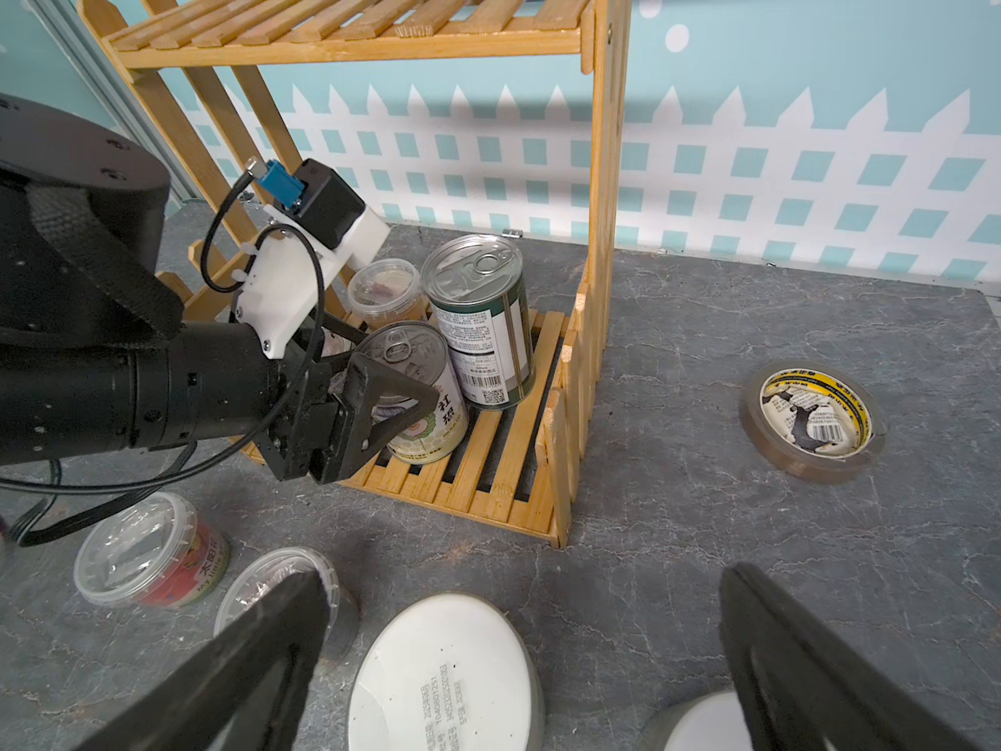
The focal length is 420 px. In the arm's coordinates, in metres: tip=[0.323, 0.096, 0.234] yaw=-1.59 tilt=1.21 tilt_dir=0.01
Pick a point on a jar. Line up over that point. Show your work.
Jar: pixel (443, 677)
Where the gripper would land: (556, 714)
Error right in the image ≈ -0.049 m
Error up in the image ≈ 0.005 m
Image right, in the arm's axes = (cos(yaw), sin(yaw)) = (cos(-1.59), sin(-1.59)) = (-0.019, -1.000)
Image up, in the arm's axes = (-sin(yaw), cos(yaw)) = (1.000, -0.019)
Move = error right × image right + error up × image up = -0.049 × (-0.019, -1.000) + 0.005 × (1.000, -0.019) = (0.006, 0.049) m
Target = tip + move = (0.323, 0.096) + (0.006, 0.049) = (0.329, 0.145) m
Distance to move = √(0.006² + 0.049²) = 0.049 m
Already lined up (within 0.02 m)? 0.049 ≥ 0.02, so no
